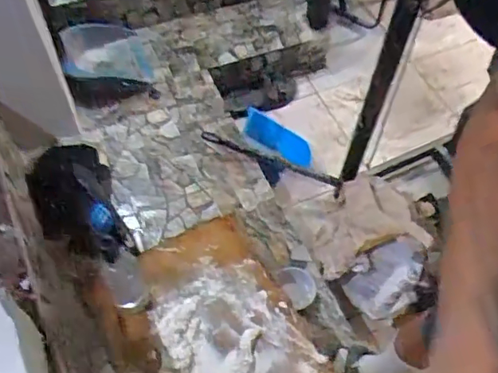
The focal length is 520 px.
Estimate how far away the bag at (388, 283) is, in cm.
135.5
